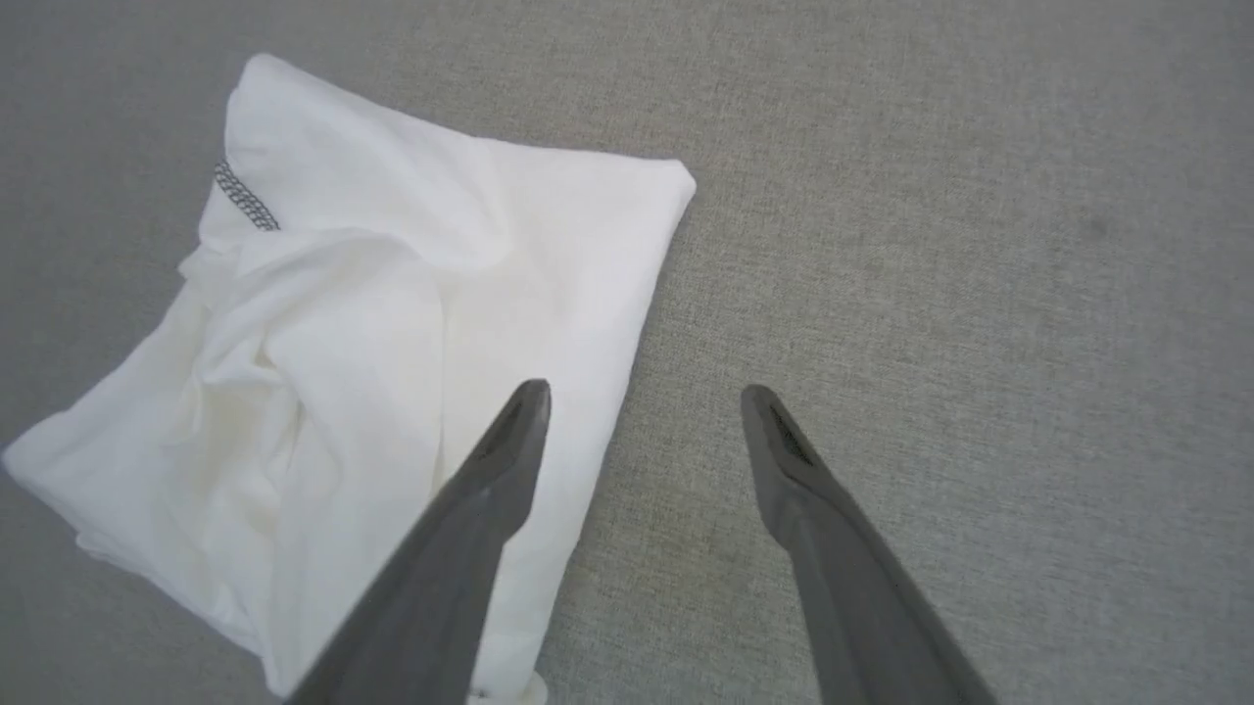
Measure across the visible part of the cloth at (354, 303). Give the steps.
Actual size: about 18.7 cm
Opposite edges: (251, 649), (410, 117)
Apparent size = sqrt((410 - 251)^2 + (649 - 117)^2) = 555 px
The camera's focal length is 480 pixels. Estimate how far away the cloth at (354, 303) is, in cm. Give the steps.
Depth = focal length * actual size / apparent size = 480 * 18.7 / 555 = 16.2 cm
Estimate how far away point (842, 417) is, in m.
0.148
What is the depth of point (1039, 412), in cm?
13.9
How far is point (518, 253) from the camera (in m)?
0.167
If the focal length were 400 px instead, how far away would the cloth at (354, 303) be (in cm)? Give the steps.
Depth = focal length * actual size / apparent size = 400 * 18.7 / 555 = 13.5 cm
